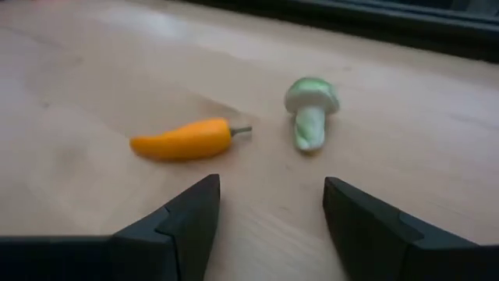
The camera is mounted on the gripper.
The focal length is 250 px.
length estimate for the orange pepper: 5.6 cm
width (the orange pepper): 1.7 cm
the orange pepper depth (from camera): 11.5 cm
